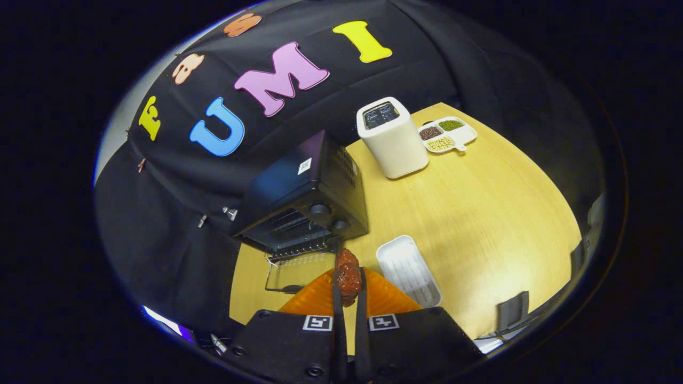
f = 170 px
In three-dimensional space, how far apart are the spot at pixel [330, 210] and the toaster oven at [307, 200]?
4.7 centimeters
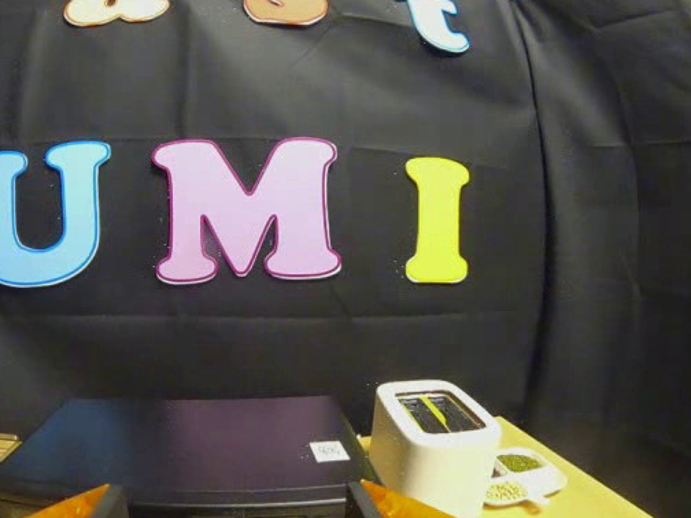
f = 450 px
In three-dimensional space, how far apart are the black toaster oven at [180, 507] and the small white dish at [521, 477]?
49.8 centimeters
